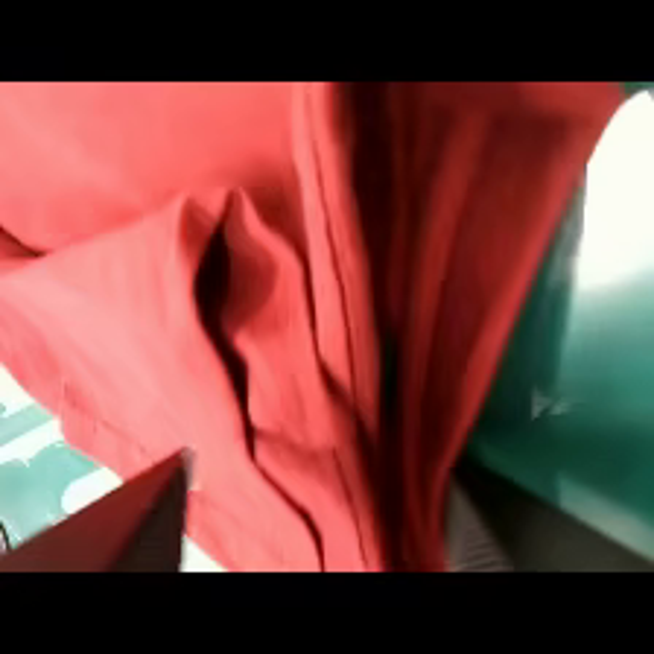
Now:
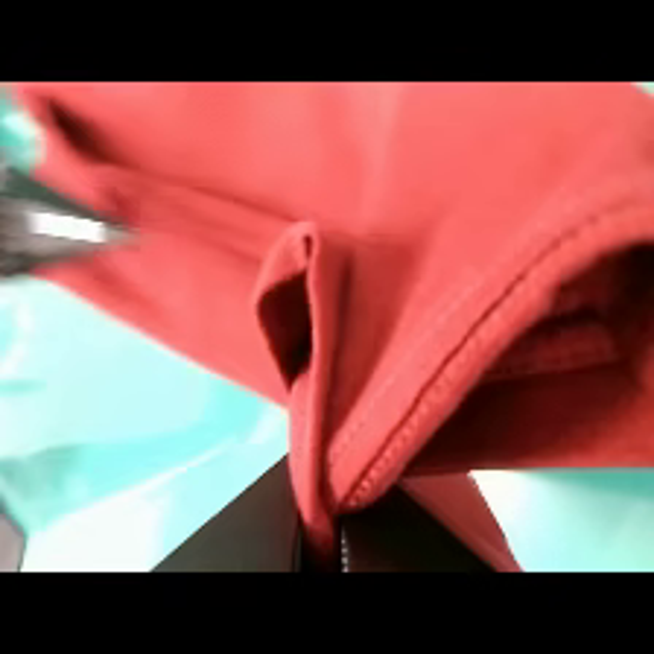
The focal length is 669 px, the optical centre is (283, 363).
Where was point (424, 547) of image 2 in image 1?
on the gripper
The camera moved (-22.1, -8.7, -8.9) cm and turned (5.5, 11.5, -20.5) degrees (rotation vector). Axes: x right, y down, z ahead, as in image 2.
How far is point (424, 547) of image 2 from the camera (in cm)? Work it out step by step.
In image 1: it moves with the camera, so can't triangulate
Estimated depth ≈ 11.0 cm
